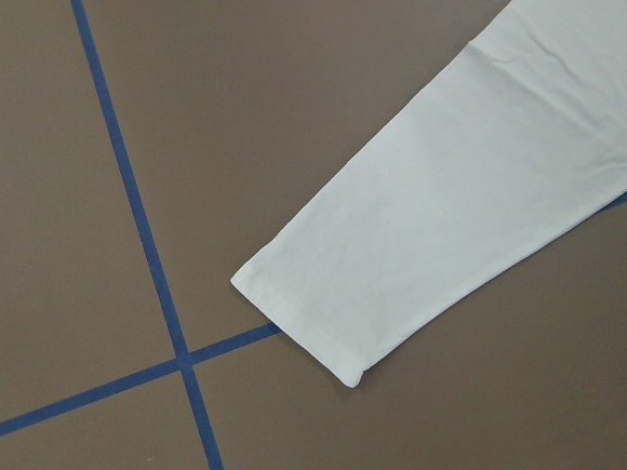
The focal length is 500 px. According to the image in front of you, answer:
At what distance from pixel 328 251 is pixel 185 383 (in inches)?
6.04

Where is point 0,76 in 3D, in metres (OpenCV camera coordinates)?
(-0.282, -0.143, 0.450)

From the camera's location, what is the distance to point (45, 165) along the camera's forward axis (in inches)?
17.01

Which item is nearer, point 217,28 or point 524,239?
point 524,239

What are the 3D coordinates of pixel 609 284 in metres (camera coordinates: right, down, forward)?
(0.240, 0.040, 0.408)

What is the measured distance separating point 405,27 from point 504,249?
0.22 metres

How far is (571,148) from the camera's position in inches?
16.99

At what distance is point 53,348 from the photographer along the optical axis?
0.40 m

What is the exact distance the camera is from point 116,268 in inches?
16.27

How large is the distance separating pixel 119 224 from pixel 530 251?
1.119 feet

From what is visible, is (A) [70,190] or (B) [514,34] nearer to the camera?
(A) [70,190]

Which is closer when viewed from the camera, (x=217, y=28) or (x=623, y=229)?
(x=623, y=229)

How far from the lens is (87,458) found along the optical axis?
15.09 inches

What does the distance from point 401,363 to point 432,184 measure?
0.15 meters

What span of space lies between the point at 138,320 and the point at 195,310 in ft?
0.15

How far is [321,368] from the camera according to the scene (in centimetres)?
39.6

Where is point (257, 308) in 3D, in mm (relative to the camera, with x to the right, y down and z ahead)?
(-45, 59, 407)

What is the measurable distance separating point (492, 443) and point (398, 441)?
0.07 meters

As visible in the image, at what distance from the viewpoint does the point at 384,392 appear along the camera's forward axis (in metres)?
0.39

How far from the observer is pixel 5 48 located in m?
0.46

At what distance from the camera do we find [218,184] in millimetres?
428
